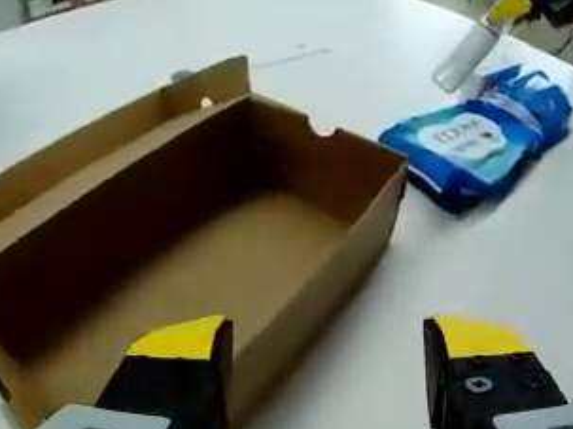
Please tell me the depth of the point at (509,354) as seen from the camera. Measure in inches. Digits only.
3
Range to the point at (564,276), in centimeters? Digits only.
29
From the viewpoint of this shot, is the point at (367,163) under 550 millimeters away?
yes
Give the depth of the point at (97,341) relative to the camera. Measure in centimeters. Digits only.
26
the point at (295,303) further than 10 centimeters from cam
yes
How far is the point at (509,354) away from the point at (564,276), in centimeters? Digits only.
28
